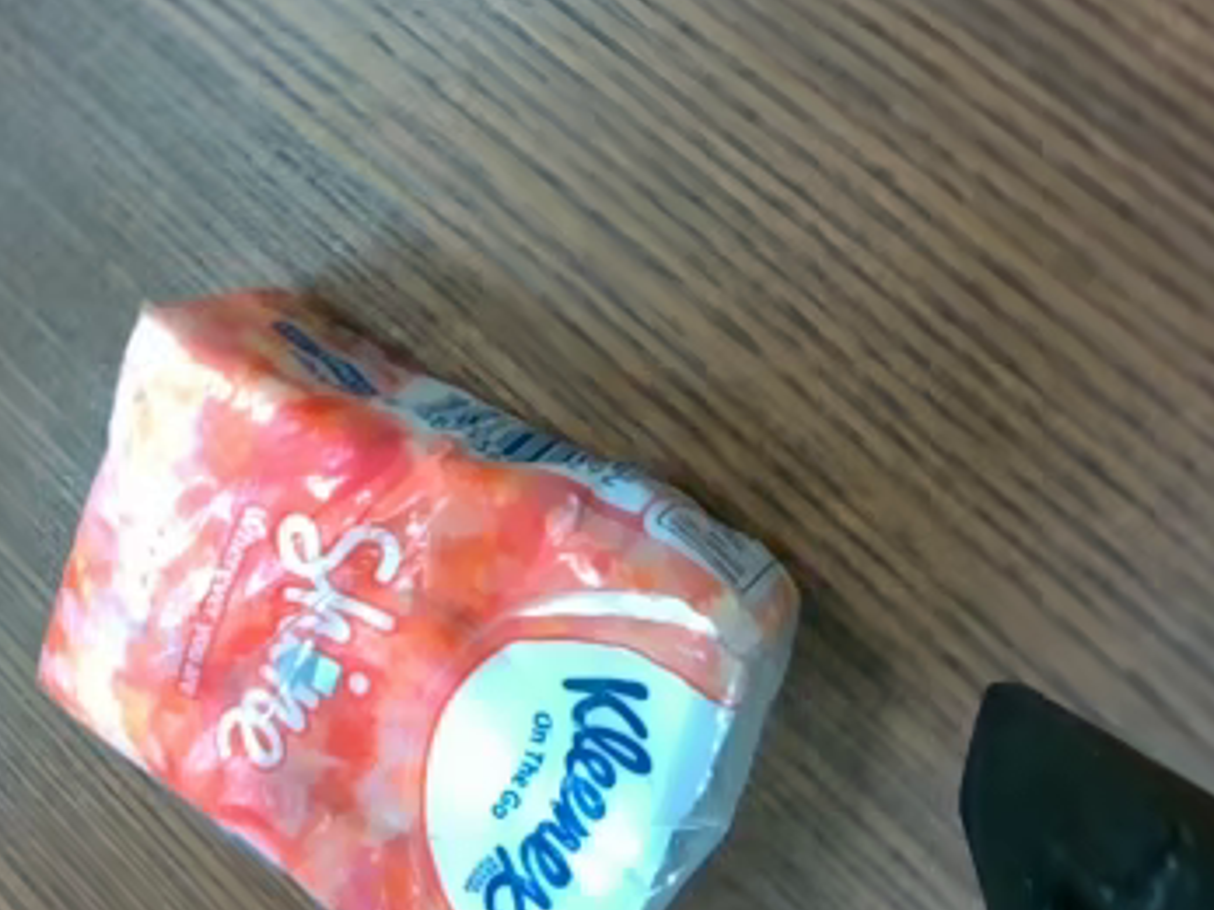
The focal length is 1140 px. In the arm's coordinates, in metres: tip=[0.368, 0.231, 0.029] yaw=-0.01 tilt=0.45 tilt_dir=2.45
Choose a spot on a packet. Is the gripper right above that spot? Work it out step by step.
Packet: pixel (425, 638)
Spot straight below the gripper: (530, 654)
Gap right in the picture ≈ -0.011 m
Gap up in the picture ≈ 0.000 m
Picture right, in the arm's axes = (cos(yaw), sin(yaw)) = (cos(-0.01), sin(-0.01)) = (1.000, -0.010)
Picture up, in the arm's axes = (-sin(yaw), cos(yaw)) = (0.010, 1.000)
Move = gap right * picture right + gap up * picture up = -0.011 * (1.000, -0.010) + 0.000 * (0.010, 1.000) = (-0.011, 0.000) m
Target = tip + move = (0.368, 0.231) + (-0.011, 0.000) = (0.357, 0.231) m
Distance to move = sqrt((-0.011)^2 + 0.000^2) = 0.011 m
Lined up (within 0.02 m)? 0.011 < 0.02, so yes
